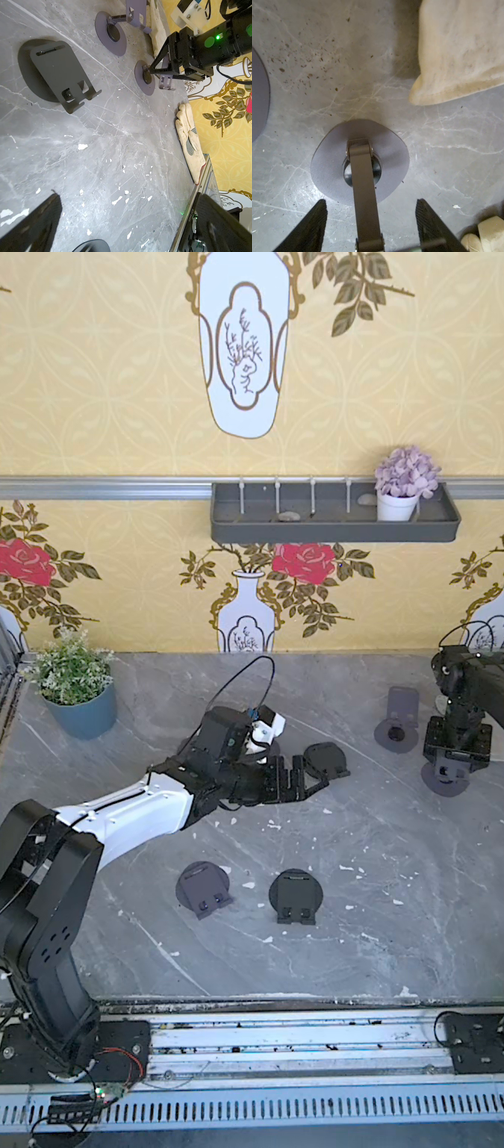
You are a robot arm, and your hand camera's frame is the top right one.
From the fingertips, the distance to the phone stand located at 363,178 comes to 0.019m.
